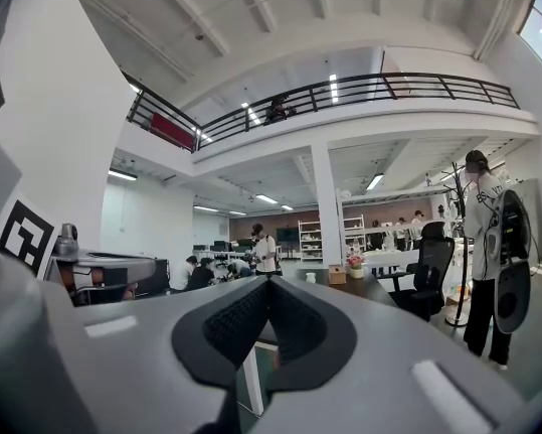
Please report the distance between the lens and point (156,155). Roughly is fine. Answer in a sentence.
I'd estimate 2.0 m.

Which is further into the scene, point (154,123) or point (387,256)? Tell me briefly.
Farther: point (154,123)

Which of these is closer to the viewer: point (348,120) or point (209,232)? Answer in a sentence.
That's point (348,120).

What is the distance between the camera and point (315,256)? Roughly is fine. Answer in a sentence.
That's 6.0 m.

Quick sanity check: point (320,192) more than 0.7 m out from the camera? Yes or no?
Yes

